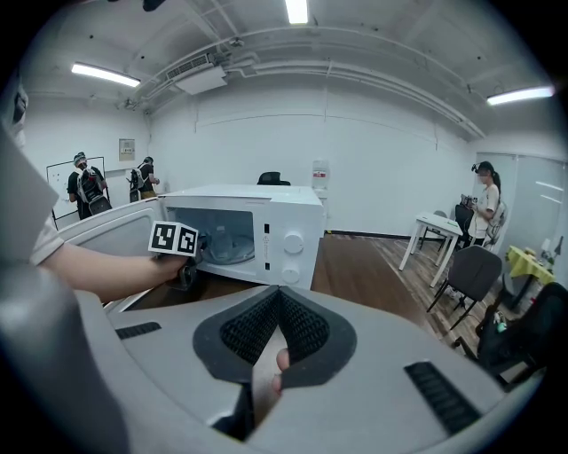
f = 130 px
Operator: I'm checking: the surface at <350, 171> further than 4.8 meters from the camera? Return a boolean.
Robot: false
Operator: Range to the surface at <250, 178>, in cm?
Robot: around 245.3 centimeters
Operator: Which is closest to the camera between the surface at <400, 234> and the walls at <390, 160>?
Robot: the walls at <390, 160>
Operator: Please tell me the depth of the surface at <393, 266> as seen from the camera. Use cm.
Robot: around 157.5 centimeters
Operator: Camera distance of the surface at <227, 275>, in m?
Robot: around 0.363 meters
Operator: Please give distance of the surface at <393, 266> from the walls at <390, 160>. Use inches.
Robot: around 72.6 inches
